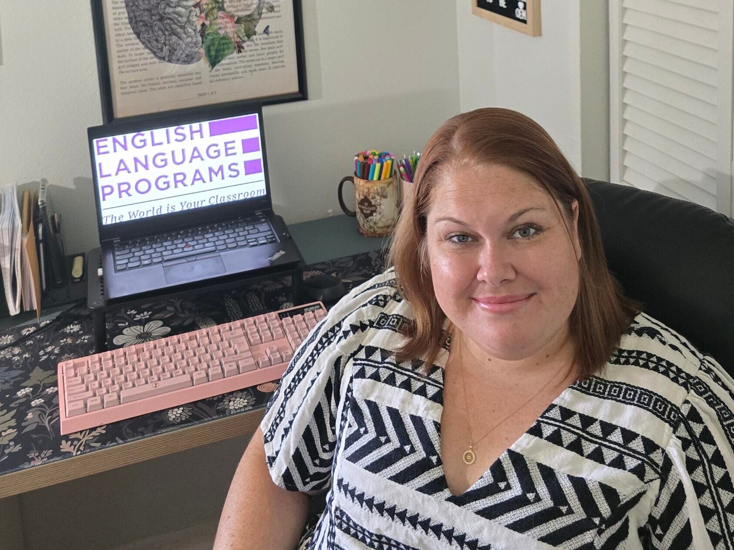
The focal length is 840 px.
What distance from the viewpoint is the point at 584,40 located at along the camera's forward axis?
5.44 ft

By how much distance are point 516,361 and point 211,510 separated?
4.38 ft

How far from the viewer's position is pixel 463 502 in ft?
3.59

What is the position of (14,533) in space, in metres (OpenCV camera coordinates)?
(-0.81, 0.60, 1.94)

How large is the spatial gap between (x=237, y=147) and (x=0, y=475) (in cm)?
90

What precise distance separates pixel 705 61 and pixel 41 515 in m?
1.80

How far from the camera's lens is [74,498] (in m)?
2.10

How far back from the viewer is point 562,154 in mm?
1132

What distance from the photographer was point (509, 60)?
6.51 ft

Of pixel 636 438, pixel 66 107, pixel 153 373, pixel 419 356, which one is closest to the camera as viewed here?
pixel 636 438

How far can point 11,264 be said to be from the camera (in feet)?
5.82

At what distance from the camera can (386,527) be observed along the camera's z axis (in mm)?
1148

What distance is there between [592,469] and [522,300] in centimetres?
23

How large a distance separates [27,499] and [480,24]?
5.31 ft

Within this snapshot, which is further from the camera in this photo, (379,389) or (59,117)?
(59,117)

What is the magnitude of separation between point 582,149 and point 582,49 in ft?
0.65

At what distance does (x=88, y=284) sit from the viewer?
1792mm

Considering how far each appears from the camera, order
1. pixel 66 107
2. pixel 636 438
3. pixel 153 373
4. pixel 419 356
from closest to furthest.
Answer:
1. pixel 636 438
2. pixel 419 356
3. pixel 153 373
4. pixel 66 107

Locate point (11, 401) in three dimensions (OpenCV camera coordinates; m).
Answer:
(-0.65, 0.23, 1.52)

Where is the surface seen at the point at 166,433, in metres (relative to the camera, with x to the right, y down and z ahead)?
(-0.34, 0.27, 1.42)

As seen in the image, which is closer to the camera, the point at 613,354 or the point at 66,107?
the point at 613,354

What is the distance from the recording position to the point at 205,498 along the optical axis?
2.23 meters

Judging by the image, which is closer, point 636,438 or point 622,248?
point 636,438
